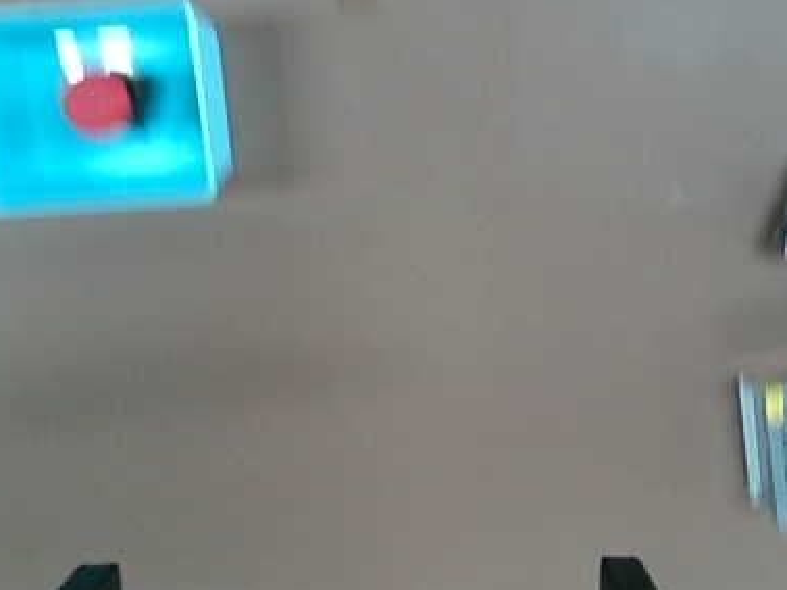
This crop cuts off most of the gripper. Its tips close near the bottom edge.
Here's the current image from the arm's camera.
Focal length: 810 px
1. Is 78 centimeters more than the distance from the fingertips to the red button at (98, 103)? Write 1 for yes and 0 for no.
1
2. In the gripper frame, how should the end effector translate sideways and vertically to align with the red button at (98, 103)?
left 16.6 centimeters, up 13.1 centimeters
